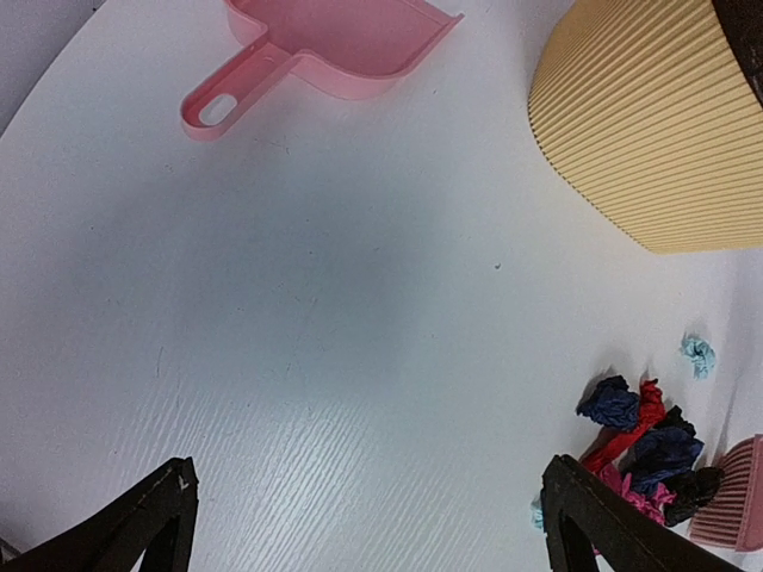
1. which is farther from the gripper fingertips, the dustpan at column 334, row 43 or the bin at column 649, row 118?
the dustpan
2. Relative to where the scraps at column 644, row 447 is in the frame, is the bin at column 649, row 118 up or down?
up
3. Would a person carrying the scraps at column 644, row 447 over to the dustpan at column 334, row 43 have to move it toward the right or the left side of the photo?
left
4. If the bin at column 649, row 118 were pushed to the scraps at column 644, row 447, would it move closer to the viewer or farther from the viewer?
farther
